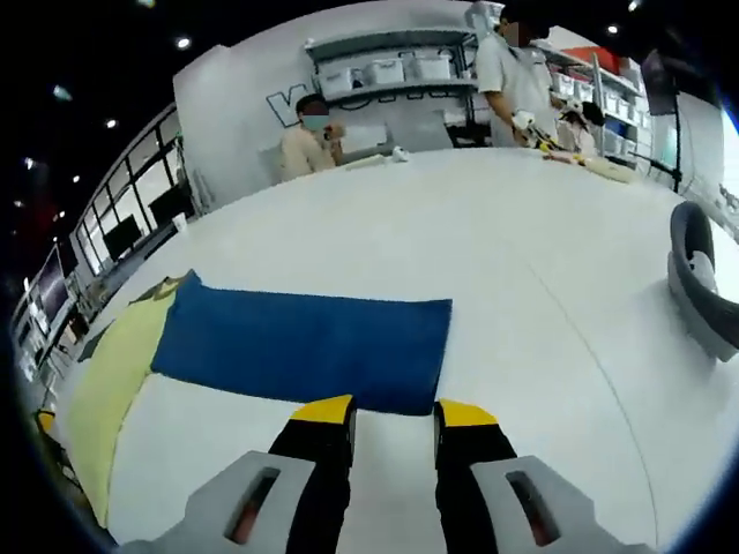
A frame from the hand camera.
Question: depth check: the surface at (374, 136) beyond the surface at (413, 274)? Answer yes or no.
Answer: yes

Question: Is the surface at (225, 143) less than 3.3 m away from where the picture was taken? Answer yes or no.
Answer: yes

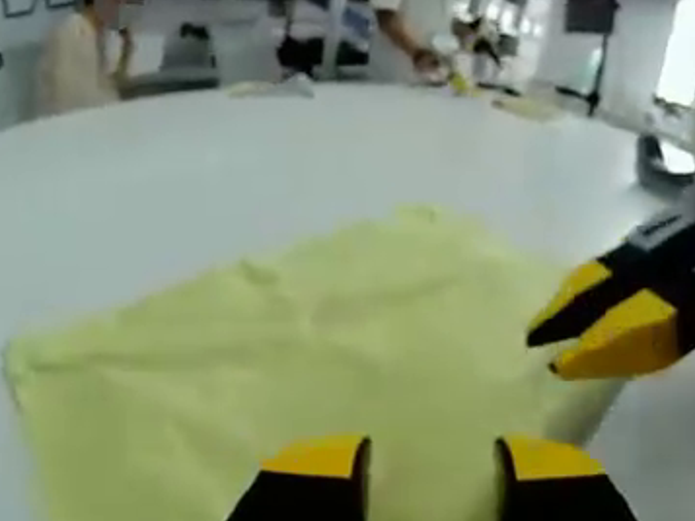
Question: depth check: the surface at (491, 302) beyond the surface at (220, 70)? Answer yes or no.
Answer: no

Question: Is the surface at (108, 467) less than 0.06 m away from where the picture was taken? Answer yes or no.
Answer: no

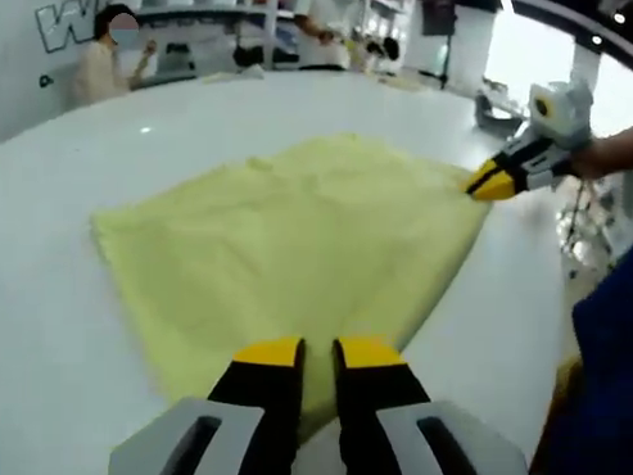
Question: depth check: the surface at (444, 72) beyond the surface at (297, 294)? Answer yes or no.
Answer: yes

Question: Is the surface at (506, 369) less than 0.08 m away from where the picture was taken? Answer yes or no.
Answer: no

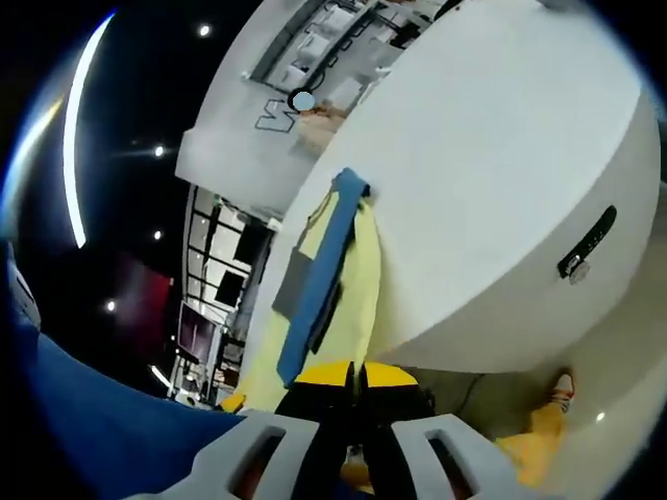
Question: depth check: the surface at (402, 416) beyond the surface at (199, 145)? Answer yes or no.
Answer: no

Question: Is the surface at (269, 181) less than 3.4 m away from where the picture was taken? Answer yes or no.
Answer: yes

